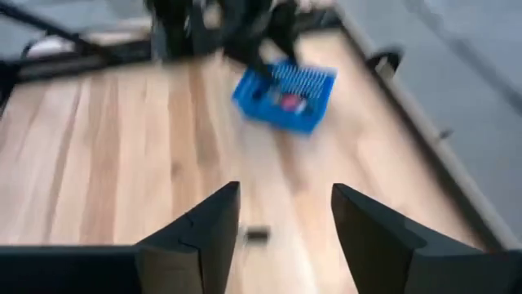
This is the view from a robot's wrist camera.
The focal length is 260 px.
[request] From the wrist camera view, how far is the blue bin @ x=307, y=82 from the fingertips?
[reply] That's about 40.2 cm.
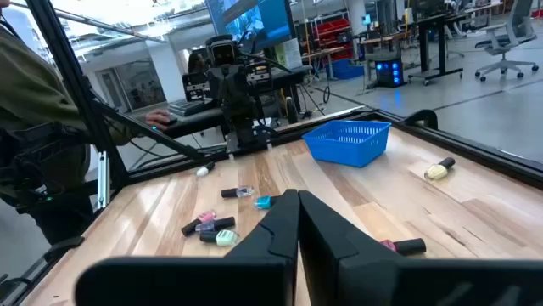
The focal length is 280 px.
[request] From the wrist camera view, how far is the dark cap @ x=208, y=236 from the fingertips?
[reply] That's about 33.8 cm.
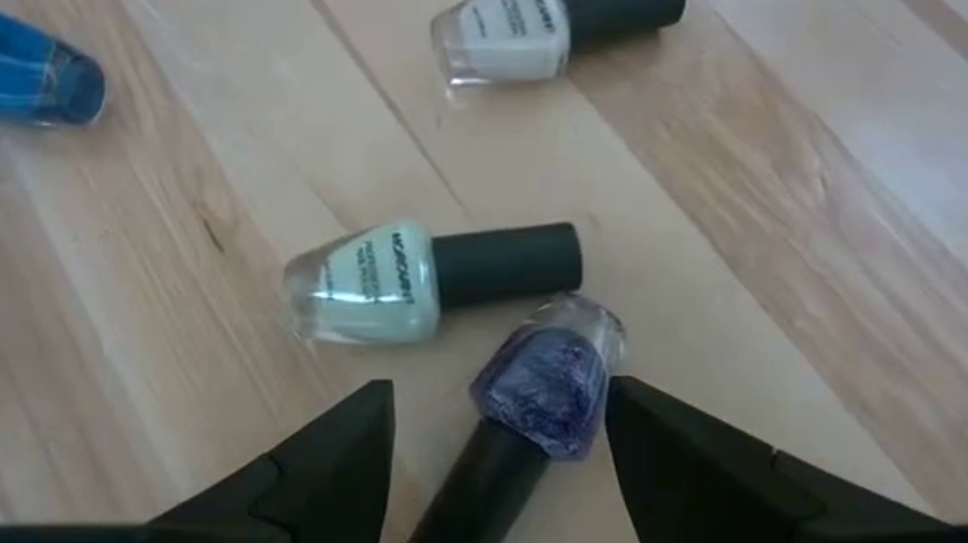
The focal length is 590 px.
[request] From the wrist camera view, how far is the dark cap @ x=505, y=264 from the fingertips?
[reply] That's about 3.1 cm.
